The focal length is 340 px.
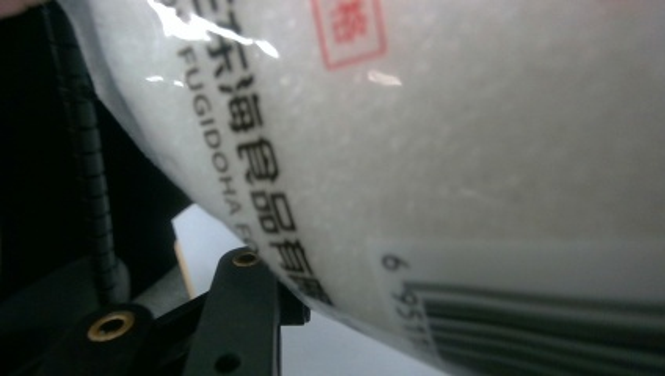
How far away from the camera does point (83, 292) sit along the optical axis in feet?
0.784

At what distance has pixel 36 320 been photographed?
22.3cm

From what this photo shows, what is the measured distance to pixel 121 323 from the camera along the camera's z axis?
69 mm

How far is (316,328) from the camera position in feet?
0.740

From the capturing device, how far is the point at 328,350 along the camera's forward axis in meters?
0.212

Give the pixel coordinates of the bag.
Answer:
(438,157)

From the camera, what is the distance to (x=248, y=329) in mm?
65

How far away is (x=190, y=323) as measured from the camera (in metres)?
0.076

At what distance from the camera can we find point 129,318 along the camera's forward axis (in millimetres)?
68
